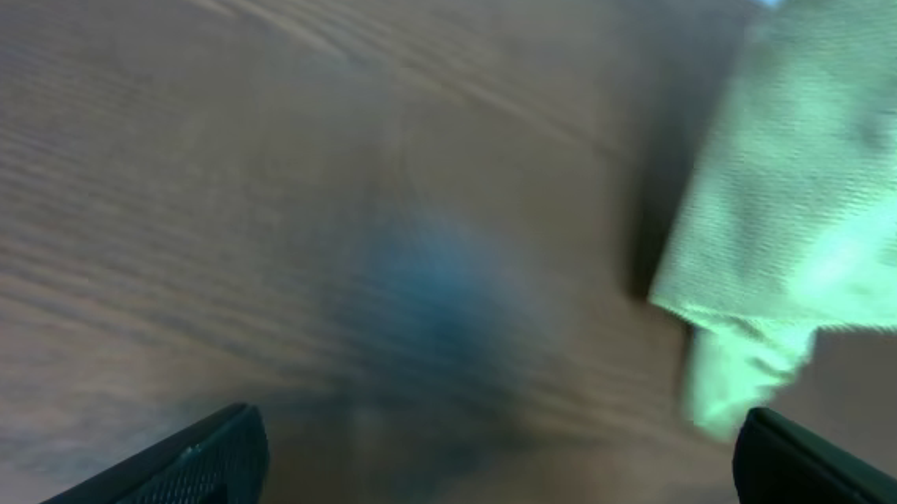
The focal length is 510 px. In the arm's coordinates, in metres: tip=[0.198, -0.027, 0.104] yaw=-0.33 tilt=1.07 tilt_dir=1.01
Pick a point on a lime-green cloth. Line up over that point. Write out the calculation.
Lime-green cloth: at (826, 169)
Spot straight below the gripper: (368, 501)
Gap right in the image ~ 0.143 m
Gap up in the image ~ 0.114 m
Image right, in the arm's axes = (cos(yaw), sin(yaw)) = (cos(-0.33), sin(-0.33)) = (0.946, -0.324)
Image up, in the arm's axes = (-sin(yaw), cos(yaw)) = (0.324, 0.946)
Move = gap right * image right + gap up * image up = 0.143 * (0.946, -0.324) + 0.114 * (0.324, 0.946) = (0.172, 0.062) m
New position = tip + move = (0.198, -0.027) + (0.172, 0.062) = (0.370, 0.035) m
Distance to move = sqrt(0.172**2 + 0.062**2) = 0.183 m
Lined up before the move (within 0.02 m)? 0.183 >= 0.02, so no
